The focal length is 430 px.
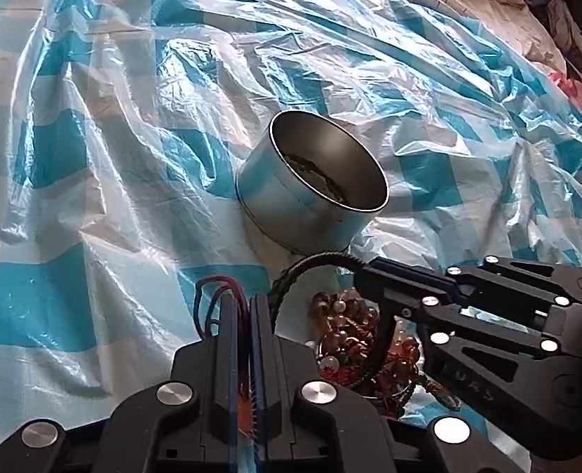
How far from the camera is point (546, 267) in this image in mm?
220

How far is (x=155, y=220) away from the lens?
0.25 m

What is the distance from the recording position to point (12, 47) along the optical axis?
0.854 ft

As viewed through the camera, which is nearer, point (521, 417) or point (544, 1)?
point (521, 417)

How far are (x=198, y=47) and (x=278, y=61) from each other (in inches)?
3.29

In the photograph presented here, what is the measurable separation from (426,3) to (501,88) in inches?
10.81

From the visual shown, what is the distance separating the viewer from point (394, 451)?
2.88 inches

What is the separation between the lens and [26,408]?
0.488ft

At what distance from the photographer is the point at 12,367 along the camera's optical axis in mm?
157

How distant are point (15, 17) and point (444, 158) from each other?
41.9 centimetres

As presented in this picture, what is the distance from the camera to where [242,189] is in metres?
0.30

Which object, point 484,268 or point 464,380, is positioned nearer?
point 464,380

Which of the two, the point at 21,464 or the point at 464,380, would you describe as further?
the point at 464,380

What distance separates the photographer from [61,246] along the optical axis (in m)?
0.21

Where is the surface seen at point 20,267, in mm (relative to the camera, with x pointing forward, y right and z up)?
(198, -143, -19)

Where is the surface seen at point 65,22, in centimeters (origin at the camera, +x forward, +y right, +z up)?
(32.1, -20.3, 19.5)

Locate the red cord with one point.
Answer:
[213,285]

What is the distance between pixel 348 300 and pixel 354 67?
12.03 inches
